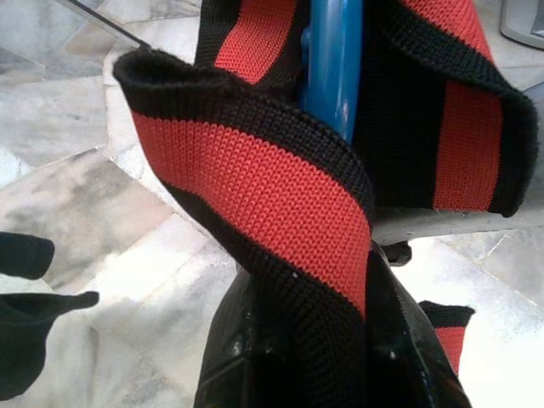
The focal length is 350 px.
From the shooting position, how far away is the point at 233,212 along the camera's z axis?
56mm

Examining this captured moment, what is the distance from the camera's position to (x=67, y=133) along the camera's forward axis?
0.977m

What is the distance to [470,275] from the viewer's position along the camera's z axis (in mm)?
802

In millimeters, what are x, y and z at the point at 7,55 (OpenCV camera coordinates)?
(-852, -474, 1079)

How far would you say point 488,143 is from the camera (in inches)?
3.01

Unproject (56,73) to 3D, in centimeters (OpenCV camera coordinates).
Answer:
(-67.9, -40.7, 105.0)

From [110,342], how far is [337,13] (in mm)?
896

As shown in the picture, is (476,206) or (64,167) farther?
(64,167)

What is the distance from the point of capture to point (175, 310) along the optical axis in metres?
0.802

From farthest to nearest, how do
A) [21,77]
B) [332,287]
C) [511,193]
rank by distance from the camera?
[21,77] → [511,193] → [332,287]

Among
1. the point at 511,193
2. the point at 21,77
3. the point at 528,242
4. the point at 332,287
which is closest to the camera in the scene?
the point at 332,287

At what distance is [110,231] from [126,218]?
5.0cm

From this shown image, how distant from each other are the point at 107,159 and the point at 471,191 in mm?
1009

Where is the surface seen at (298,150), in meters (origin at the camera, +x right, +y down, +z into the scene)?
(0.004, -0.008, 0.053)

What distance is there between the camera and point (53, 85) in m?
1.035

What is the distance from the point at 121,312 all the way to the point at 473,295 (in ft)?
2.701

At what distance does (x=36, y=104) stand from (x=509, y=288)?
136.9cm

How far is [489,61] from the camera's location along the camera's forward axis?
63 millimetres

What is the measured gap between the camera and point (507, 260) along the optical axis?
0.812 meters

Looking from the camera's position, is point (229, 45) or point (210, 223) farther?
point (229, 45)

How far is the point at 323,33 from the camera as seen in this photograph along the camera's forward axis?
0.206 ft

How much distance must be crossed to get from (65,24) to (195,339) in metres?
1.091

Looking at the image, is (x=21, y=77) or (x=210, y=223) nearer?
(x=210, y=223)
